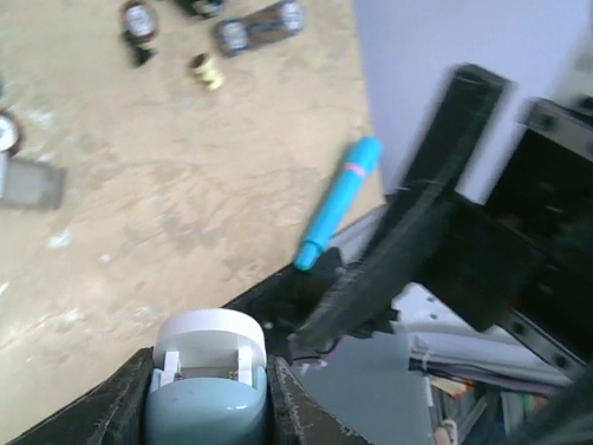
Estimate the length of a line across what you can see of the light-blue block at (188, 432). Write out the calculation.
True span: about 2.6 cm
Endpoints: (144, 433), (266, 431)
Span in pixels = sqrt((266 - 144)^2 + (433 - 431)^2) = 122 px
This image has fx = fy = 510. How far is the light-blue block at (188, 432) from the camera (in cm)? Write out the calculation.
Depth = focal length * true span / span in pixels = 510 * 2.6 / 122 = 10.9 cm
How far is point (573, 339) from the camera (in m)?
0.202
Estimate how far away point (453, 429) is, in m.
1.026
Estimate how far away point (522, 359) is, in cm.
81.7
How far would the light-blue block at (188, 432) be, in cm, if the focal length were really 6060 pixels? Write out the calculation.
Depth = focal length * true span / span in pixels = 6060 * 2.6 / 122 = 129.1 cm
